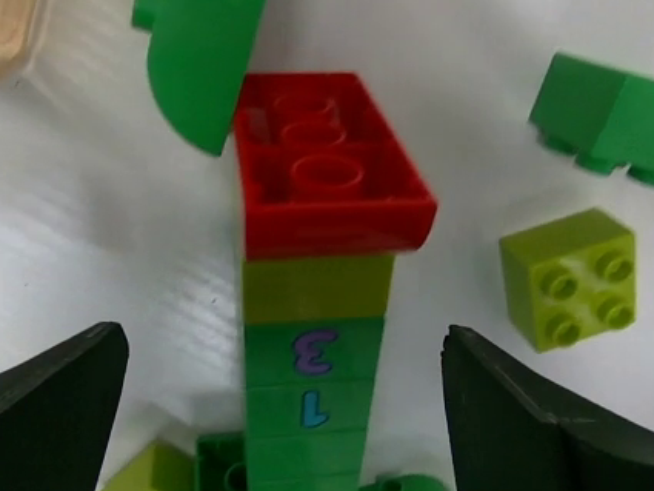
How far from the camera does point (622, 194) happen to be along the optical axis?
186 millimetres

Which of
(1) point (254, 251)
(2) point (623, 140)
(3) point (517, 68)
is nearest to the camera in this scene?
(1) point (254, 251)

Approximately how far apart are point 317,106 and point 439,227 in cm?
6.1

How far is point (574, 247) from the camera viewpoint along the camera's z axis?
17.1 cm

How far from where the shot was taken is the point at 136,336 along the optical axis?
0.176 m

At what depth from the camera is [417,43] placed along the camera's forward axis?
156 millimetres

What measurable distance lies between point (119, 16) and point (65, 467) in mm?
100

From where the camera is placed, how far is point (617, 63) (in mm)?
168

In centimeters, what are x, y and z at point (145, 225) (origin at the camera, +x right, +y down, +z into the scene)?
(-4.9, -0.5, 16.2)

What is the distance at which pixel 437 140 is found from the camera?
0.550 feet

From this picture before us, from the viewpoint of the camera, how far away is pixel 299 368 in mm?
138

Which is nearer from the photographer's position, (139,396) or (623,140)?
(623,140)

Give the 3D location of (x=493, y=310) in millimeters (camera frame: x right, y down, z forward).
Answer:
(53, 21, 195)

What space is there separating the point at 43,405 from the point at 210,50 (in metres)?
0.073

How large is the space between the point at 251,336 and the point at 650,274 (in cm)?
14.1

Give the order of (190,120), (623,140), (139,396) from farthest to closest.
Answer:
(139,396) > (623,140) > (190,120)

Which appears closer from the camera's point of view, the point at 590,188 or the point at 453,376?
the point at 453,376

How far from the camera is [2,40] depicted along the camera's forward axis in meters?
0.137

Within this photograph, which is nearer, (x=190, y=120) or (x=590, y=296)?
(x=190, y=120)

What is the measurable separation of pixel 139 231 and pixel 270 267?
6.0 cm

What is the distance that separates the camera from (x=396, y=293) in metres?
0.186

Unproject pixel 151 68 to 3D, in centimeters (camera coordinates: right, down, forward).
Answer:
(-3.4, -3.4, 11.7)

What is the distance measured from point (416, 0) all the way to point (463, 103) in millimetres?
30
